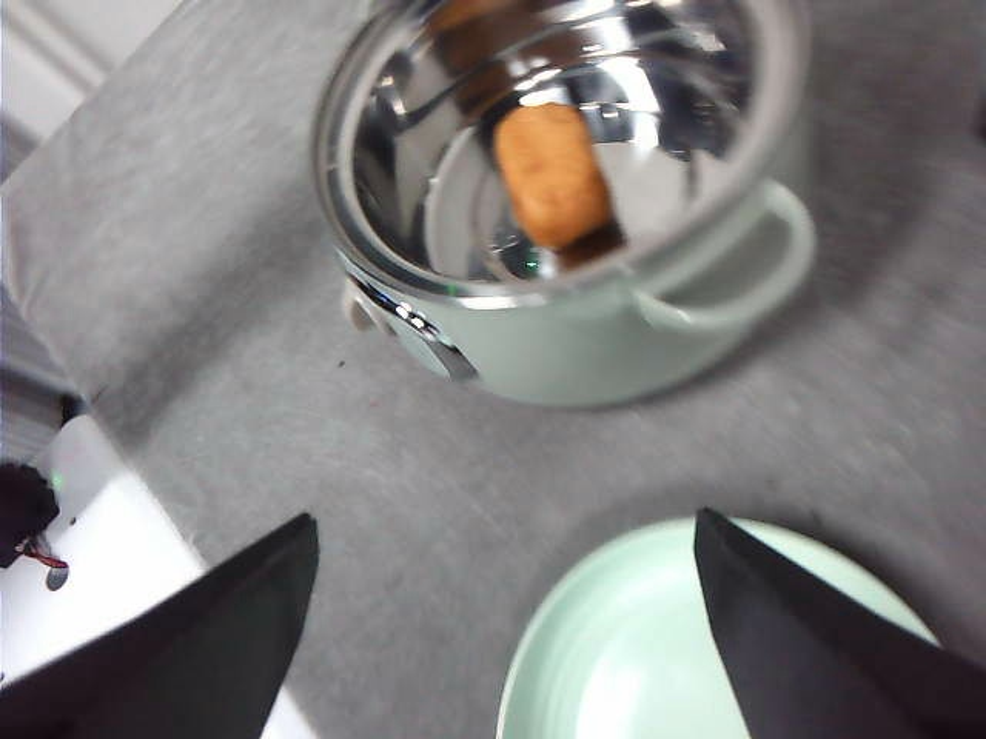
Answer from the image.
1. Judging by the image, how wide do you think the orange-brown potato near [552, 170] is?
Maybe 4.7 cm.
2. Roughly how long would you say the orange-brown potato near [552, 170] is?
Probably 7.9 cm.
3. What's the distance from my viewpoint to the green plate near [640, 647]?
About 32.9 cm.
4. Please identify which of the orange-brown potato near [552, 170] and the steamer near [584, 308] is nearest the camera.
The steamer.
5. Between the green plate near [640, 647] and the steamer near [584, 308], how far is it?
About 16.7 cm apart.
